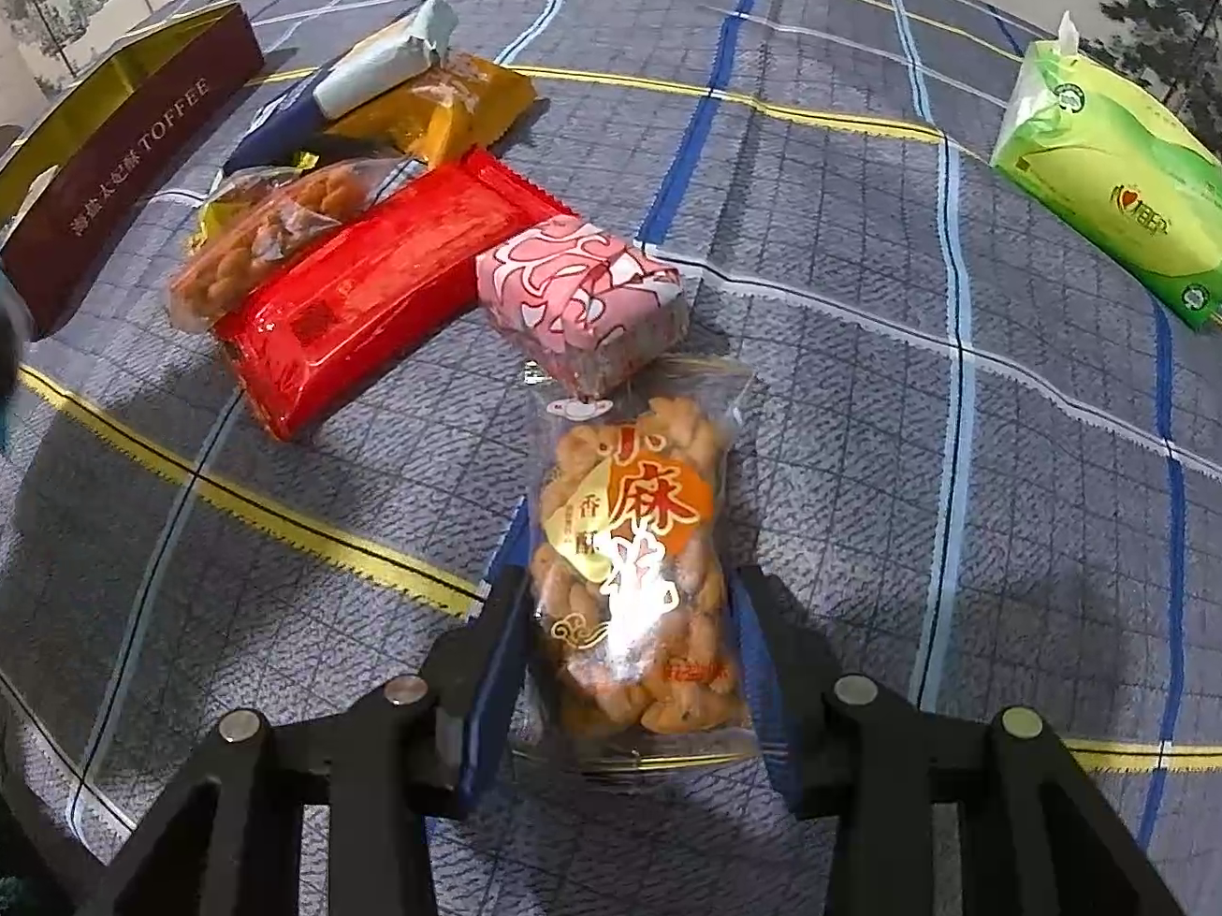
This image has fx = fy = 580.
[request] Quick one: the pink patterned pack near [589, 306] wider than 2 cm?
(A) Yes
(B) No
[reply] (A) Yes
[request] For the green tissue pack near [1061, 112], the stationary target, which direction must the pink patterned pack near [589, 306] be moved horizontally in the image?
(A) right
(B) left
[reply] (A) right
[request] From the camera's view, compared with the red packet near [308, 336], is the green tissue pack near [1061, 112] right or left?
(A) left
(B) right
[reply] (B) right
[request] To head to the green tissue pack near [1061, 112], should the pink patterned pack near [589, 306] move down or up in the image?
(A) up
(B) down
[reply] (A) up
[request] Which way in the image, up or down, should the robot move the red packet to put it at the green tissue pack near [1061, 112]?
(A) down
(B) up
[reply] (B) up
